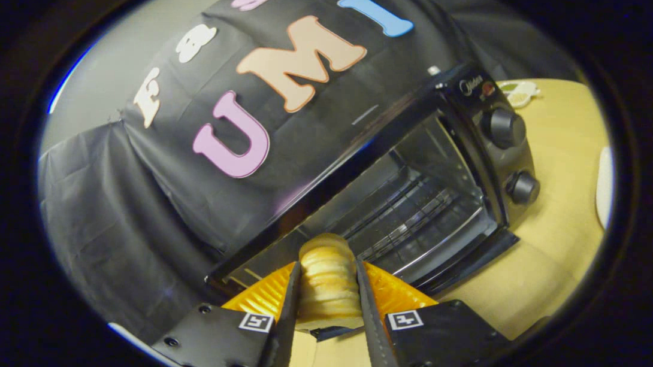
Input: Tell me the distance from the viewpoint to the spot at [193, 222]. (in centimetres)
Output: ~78.8 centimetres
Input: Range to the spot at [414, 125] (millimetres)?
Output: ~125 millimetres
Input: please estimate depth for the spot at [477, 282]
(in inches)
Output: ~5.8 inches
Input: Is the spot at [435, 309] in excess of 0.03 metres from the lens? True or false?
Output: true
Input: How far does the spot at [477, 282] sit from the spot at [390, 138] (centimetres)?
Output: ~21.3 centimetres
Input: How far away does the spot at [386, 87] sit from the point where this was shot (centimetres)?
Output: ~54.6 centimetres
